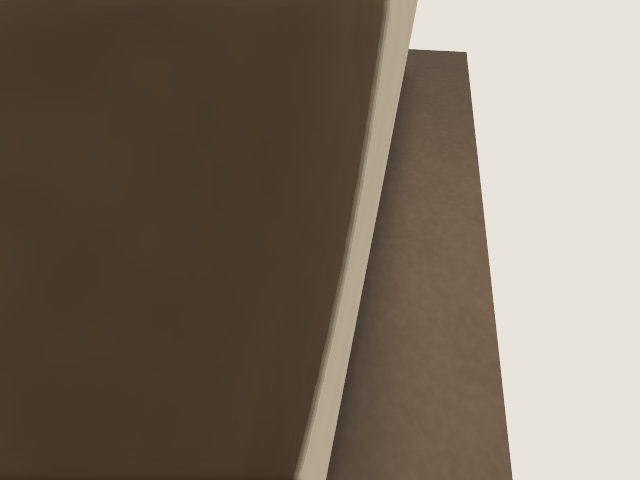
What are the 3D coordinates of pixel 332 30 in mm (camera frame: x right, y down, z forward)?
(13, -222, 286)

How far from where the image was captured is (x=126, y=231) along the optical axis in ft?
0.303

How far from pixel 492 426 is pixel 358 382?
21.83 inches

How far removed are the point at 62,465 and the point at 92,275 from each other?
0.062m

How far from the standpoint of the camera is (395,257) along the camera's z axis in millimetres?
1590

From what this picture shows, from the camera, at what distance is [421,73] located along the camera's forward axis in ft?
9.644

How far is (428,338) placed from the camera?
1313 mm

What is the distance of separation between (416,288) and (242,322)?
1410 millimetres

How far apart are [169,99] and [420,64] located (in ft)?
12.285

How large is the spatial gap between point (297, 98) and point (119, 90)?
0.166 meters

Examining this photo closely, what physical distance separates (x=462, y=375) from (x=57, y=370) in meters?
1.458

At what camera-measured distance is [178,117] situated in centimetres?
10.5

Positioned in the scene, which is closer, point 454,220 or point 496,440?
point 496,440

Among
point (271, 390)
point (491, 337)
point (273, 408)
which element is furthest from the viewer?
point (491, 337)

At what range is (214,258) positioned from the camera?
0.486 ft

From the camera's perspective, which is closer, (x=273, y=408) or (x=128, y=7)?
(x=128, y=7)

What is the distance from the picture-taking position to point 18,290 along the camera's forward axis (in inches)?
2.61

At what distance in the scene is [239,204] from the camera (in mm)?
164

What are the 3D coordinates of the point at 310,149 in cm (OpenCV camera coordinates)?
(-1.0, -9.7, 28.9)

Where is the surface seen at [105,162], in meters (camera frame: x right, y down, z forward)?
(-0.064, -0.023, 0.081)

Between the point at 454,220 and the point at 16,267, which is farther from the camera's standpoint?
the point at 454,220

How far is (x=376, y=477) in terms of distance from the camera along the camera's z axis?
1.025 m

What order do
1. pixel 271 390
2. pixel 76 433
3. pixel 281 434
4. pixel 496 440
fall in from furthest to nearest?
1. pixel 496 440
2. pixel 281 434
3. pixel 271 390
4. pixel 76 433
